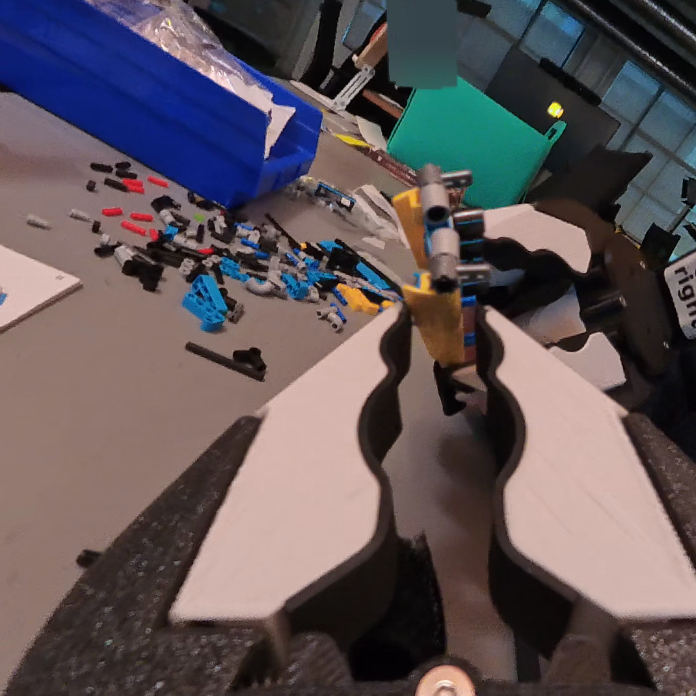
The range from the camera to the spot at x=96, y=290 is 13.6 in.
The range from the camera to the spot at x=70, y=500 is 8.8 in.
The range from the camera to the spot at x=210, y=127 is 19.9 in.
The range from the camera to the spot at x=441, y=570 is 10.5 in.
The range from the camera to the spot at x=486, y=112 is 52.2 in.
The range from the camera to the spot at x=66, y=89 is 20.6 in.
